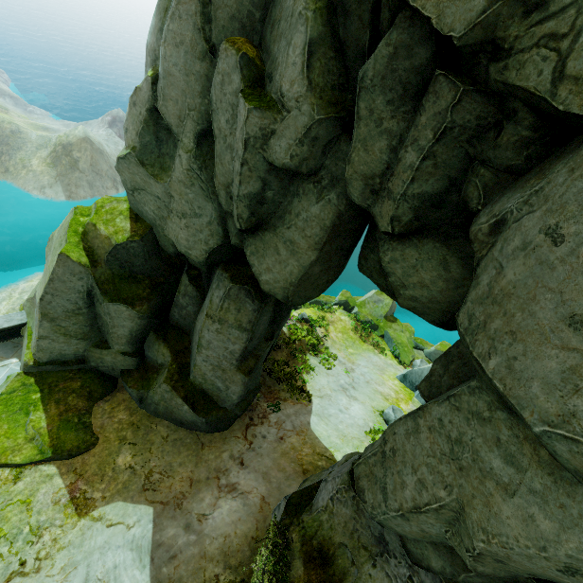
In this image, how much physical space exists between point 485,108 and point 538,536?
13.7 ft

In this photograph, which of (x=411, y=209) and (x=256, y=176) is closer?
(x=411, y=209)

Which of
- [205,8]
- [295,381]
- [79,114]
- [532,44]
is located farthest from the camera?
[79,114]

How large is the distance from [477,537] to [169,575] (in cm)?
981

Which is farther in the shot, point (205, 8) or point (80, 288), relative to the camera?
point (80, 288)

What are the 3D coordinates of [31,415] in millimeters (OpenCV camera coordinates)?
(-9142, 4345, 10543)

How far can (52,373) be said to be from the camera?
11890mm

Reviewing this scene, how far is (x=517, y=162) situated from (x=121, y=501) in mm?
13392

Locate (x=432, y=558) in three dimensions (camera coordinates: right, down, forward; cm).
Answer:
(236, 446, 504)

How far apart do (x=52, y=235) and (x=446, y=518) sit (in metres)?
14.1

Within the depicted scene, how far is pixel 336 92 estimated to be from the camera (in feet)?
16.3

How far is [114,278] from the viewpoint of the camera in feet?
35.4

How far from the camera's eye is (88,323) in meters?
11.5

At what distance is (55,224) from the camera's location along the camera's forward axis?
112ft

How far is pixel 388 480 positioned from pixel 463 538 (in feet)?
4.22

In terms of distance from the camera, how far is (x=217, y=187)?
24.7ft

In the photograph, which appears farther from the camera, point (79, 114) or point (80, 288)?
point (79, 114)

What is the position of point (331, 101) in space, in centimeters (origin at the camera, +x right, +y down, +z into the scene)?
(66, -311, 499)

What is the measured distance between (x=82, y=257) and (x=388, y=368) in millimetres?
19667

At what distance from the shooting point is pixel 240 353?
420 inches

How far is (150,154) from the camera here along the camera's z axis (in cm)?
835

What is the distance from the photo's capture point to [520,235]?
2.98 meters

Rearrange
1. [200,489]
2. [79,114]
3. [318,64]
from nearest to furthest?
[318,64] → [200,489] → [79,114]
